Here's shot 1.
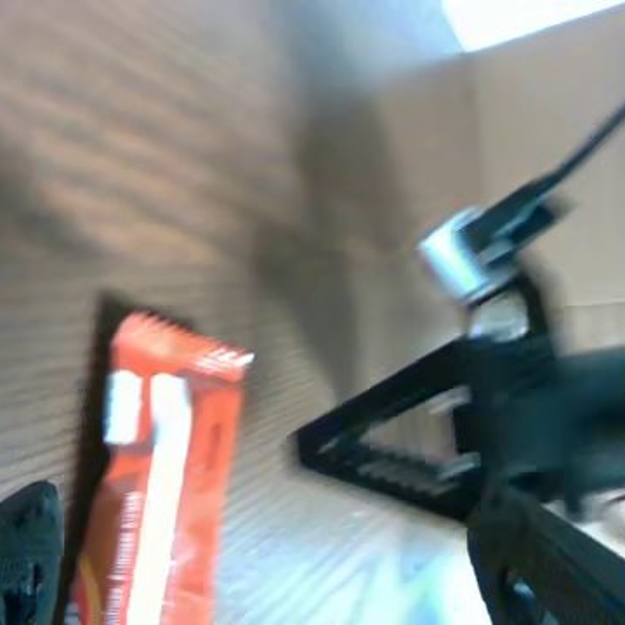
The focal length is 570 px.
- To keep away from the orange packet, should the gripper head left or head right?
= right
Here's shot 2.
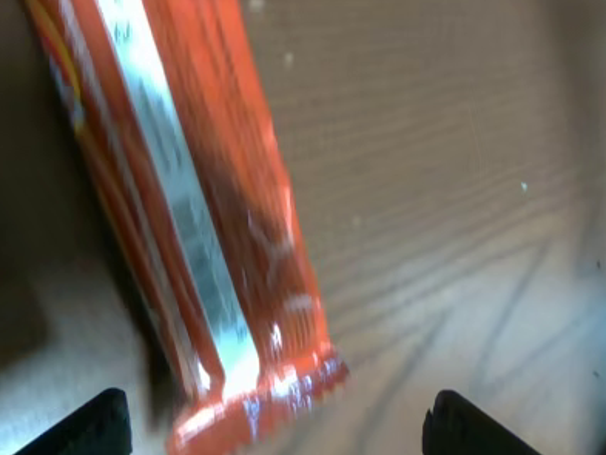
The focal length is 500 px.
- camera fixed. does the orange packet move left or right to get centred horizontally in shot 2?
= right
